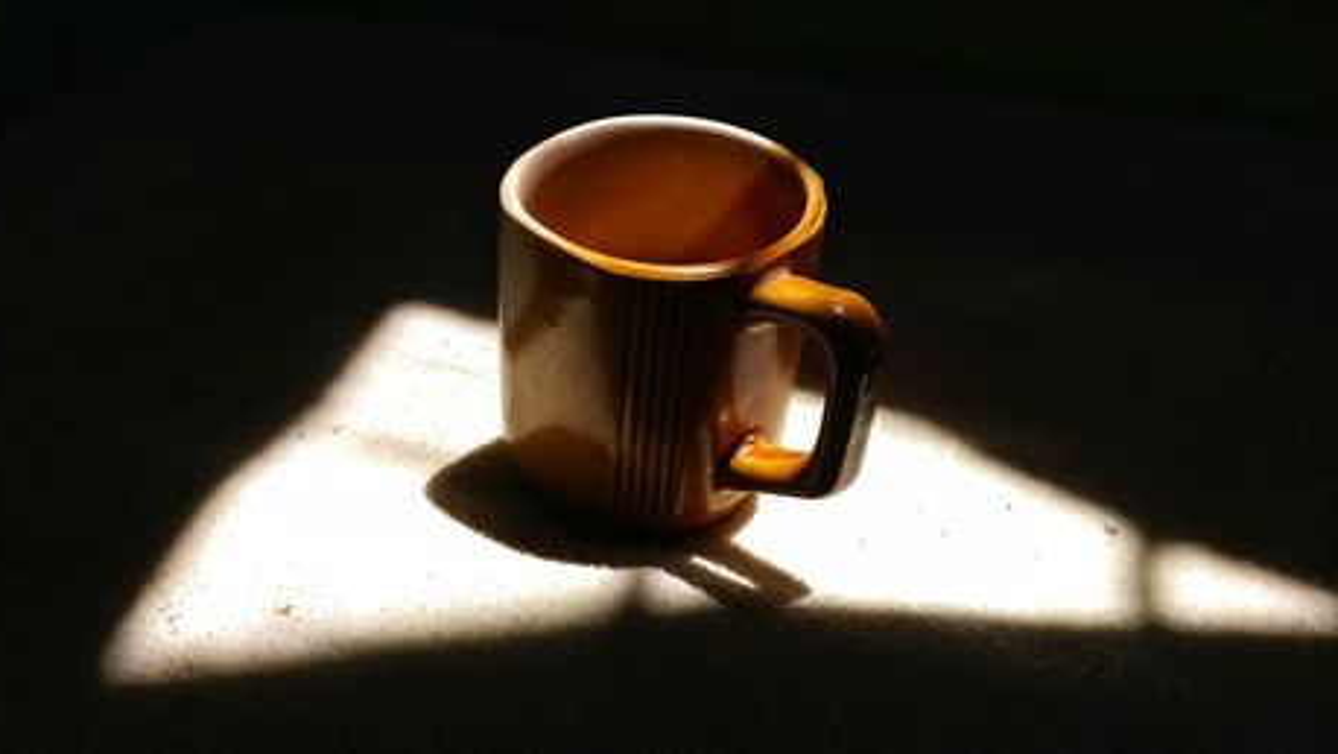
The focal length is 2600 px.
Query: In terms of depth, which comes first from the camera: the ceramic mug @ (673, 322) or the spot at pixel (953, 287)? Tell me briefly.
Result: I'd say the ceramic mug @ (673, 322).
Query: From where this photo was taken, how far away is the mug rim @ (670, 270)? Tell me briefly.
Result: Roughly 64.6 cm from the viewpoint.
Query: What's the z-distance of the mug handle @ (845, 390) from the camera? Tell me briefly.
Result: It's roughly 65.1 cm from the lens.
Query: How far does the spot at pixel (705, 387) lie from the point of view of this shot? Tell me briefly.
Result: Around 66.3 cm.
Query: Tell me the distance from the camera to the spot at pixel (302, 217). Tell me briefly.
Result: About 87.4 cm.
